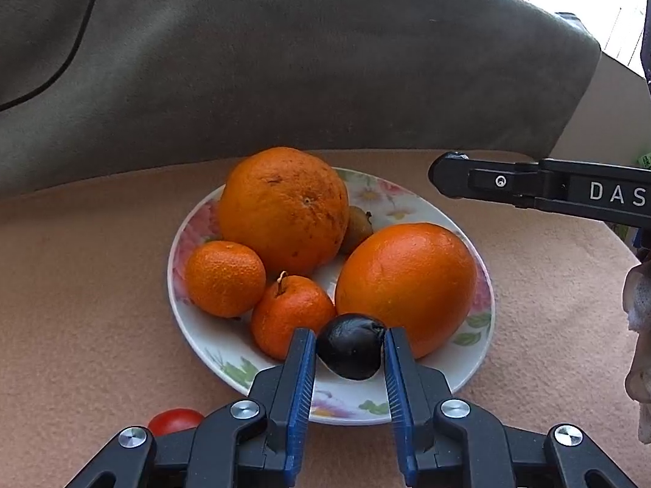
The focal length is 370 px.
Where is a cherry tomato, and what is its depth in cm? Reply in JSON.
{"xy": [173, 421], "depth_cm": 12.3}
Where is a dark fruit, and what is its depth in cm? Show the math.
Position in the image: (348, 344)
Edges: (344, 377), (354, 313)
Size in pixels = sqrt((354 - 344)^2 + (377 - 313)^2) = 65 px
Actual size: about 2.2 cm
Distance from the camera = focal length * actual size / size in pixels = 370 * 2.2 / 65 = 12.5 cm
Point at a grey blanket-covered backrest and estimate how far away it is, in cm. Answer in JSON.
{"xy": [233, 37], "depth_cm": 19.6}
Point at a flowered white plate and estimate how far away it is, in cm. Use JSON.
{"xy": [223, 344], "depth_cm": 15.6}
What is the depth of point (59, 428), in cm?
11.9
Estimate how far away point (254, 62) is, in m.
0.21
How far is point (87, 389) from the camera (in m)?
0.14
